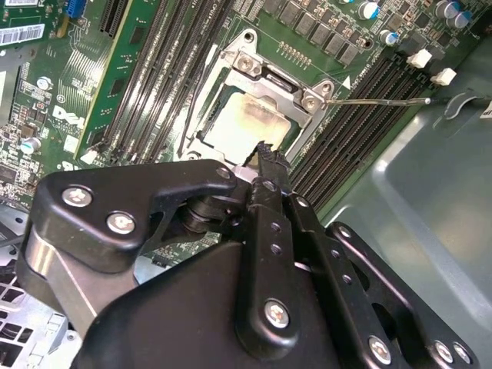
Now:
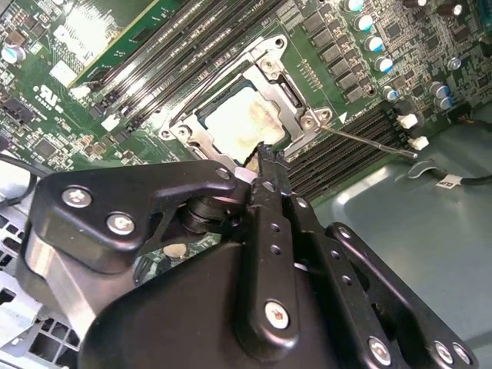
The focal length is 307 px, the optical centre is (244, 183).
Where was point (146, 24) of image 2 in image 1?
[115, 76]
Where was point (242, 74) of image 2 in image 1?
[225, 83]
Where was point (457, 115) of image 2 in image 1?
[483, 27]
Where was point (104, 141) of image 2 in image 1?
hidden
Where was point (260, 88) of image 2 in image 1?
[248, 89]
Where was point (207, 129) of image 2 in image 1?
[213, 147]
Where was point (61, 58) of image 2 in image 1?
[67, 132]
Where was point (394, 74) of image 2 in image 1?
[386, 15]
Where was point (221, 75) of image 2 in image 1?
[206, 91]
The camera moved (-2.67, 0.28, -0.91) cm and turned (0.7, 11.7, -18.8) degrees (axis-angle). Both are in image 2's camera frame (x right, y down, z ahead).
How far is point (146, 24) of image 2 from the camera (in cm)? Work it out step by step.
Same point in image 1: (115, 76)
Lens distortion: small
Corrected for the turn = (115, 76) rotated by (-0.7, -11.7, 18.8) degrees = (83, 19)
Parallax in x = 83 − 146 = -63 px
Pixels from centre = 83 − 244 = -161 px
Depth = (focal length × move right − pixels from centre × move ahead) / parallax = (307 × (-2.67) − (-161) × (-0.91)) / (-63) = (-819.69 − 146.51) / (-63) = -966.2 / (-63) = 15.3 cm
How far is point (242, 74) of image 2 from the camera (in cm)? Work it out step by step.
Same point in image 1: (225, 83)
Lens distortion: small
Corrected for the turn = (225, 83) rotated by (-0.7, -11.7, 18.8) degrees = (196, 74)
Parallax in x = 196 − 242 = -46 px
Pixels from centre = 196 − 244 = -48 px
Depth = (focal length × move right − pixels from centre × move ahead) / parallax = (307 × (-2.67) − (-48) × (-0.91)) / (-46) = (-819.69 − 43.68) / (-46) = -863.37 / (-46) = 18.8 cm
